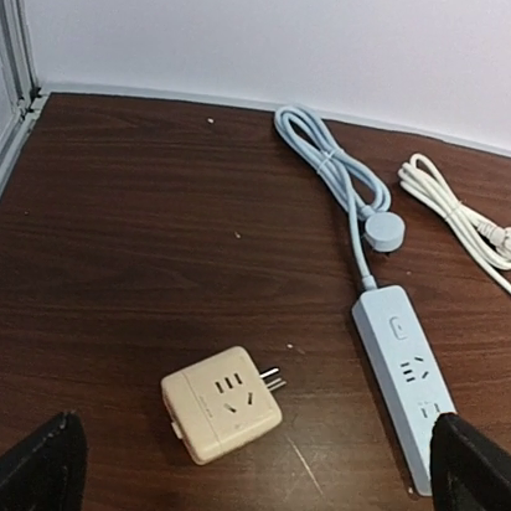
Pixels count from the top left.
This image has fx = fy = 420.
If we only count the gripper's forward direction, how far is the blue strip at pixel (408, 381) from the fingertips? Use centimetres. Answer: 15.1 cm
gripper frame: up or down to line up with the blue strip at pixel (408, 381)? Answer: Down
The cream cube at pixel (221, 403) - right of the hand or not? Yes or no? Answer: No
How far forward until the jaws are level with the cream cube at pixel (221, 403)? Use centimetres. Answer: 10.3 cm
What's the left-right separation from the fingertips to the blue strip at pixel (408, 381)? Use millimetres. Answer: 115 mm right
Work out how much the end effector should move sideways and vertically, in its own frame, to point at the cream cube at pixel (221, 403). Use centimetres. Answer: 2.1 cm left; 10.3 cm down
